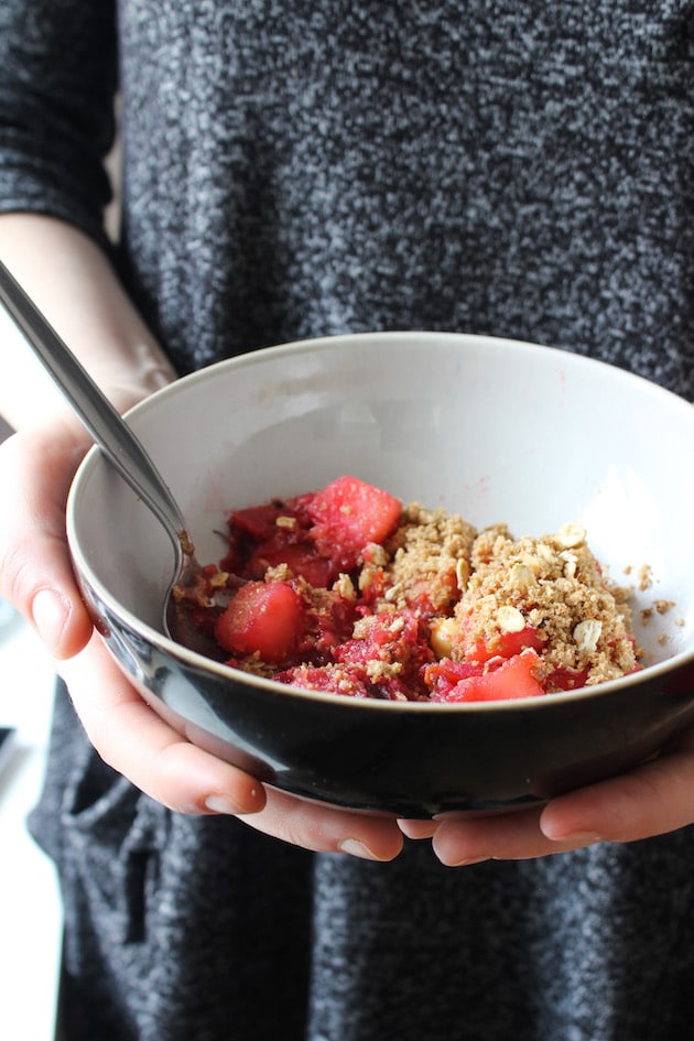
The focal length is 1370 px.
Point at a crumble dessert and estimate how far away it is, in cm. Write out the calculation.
Pixel: (409, 602)
Edge pixels: (177, 592), (630, 628)
Size in the image = √((630 - 177)² + (628 - 592)²) = 454 px
True size ≈ 12.0 cm
Depth = focal length × true size / size in the image = 1370 × 12.0 / 454 = 36.2 cm
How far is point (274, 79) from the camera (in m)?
0.43
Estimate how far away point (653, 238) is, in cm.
43.1
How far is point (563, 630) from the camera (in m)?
0.35
